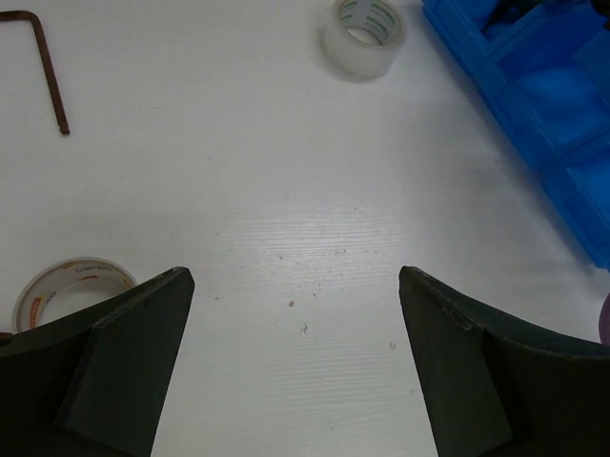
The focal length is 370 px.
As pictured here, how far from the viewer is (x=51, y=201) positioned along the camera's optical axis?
34.0 cm

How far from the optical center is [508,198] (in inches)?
17.99

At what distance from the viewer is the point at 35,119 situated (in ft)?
1.187

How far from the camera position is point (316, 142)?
0.423 meters

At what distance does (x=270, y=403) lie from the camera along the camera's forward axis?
0.325 metres

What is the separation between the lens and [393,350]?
364 mm

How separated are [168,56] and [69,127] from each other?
13.4cm

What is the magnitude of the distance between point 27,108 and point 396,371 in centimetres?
44.3

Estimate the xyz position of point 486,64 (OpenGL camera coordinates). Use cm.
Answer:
(22.4, 21.2, -46.2)

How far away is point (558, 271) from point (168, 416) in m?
0.444

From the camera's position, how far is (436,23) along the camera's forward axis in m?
0.506

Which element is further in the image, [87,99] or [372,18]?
[372,18]

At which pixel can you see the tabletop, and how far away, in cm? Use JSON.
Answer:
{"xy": [286, 190], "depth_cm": 39.5}

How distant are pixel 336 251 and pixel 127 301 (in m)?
0.292

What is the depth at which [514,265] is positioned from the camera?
42.6cm

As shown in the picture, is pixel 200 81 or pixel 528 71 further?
pixel 528 71

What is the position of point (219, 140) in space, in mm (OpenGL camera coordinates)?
(-94, 100, -397)

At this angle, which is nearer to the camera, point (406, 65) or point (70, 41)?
point (70, 41)
